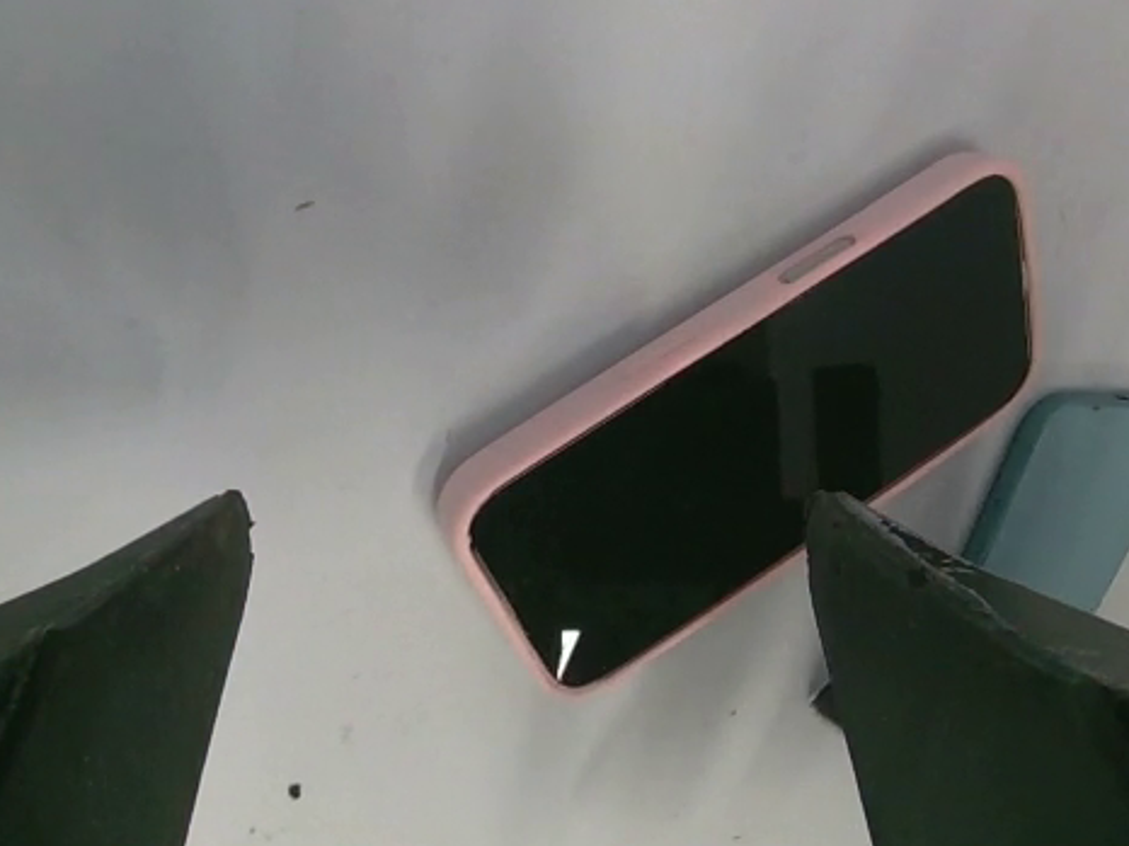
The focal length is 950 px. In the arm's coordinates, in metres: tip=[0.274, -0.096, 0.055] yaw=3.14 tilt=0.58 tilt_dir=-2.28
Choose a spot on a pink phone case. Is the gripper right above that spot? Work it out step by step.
Pink phone case: at (757, 299)
Where the gripper would land: (437, 403)
Error right in the picture ≈ 0.069 m
Error up in the picture ≈ 0.013 m
Picture right, in the arm's axes = (cos(yaw), sin(yaw)) = (cos(3.14), sin(3.14)) = (-1.000, 0.002)
Picture up, in the arm's axes = (-sin(yaw), cos(yaw)) = (-0.002, -1.000)
Move = error right × picture right + error up × picture up = 0.069 × (-1.000, 0.002) + 0.013 × (-0.002, -1.000) = (-0.069, -0.013) m
Goal = tip + move = (0.274, -0.096) + (-0.069, -0.013) = (0.205, -0.109) m
Distance to move = √((-0.069)² + (-0.013)²) = 0.070 m
Lined up (within 0.02 m)? 0.070 ≥ 0.02, so no
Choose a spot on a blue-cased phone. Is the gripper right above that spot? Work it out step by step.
Blue-cased phone: at (1086, 469)
Where the gripper would land: (437, 403)
Error right in the picture ≈ 0.200 m
Error up in the picture ≈ -0.062 m
Picture right, in the arm's axes = (cos(yaw), sin(yaw)) = (cos(3.14), sin(3.14)) = (-1.000, 0.002)
Picture up, in the arm's axes = (-sin(yaw), cos(yaw)) = (-0.002, -1.000)
Move = error right × picture right + error up × picture up = 0.200 × (-1.000, 0.002) + (-0.062) × (-0.002, -1.000) = (-0.200, 0.062) m
Goal = tip + move = (0.274, -0.096) + (-0.200, 0.062) = (0.074, -0.034) m
Distance to move = √((-0.200)² + 0.062²) = 0.209 m
Lined up (within 0.02 m)? 0.209 ≥ 0.02, so no
